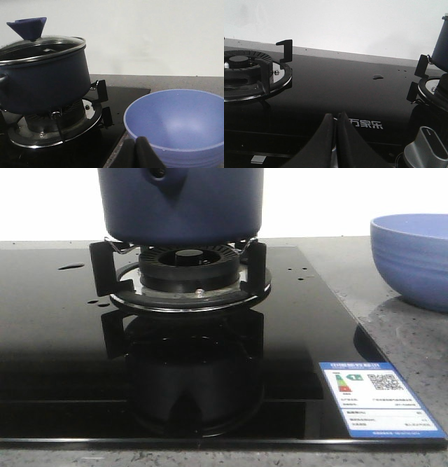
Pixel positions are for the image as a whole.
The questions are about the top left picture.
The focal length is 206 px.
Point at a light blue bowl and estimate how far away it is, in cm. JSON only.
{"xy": [183, 127], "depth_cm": 34.1}
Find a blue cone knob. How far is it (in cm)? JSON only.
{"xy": [27, 27], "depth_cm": 32.8}
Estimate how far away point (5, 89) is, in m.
0.311
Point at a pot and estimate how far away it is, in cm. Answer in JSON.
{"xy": [42, 80], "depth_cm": 30.8}
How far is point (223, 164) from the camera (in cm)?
28.2
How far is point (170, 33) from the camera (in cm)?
54.5
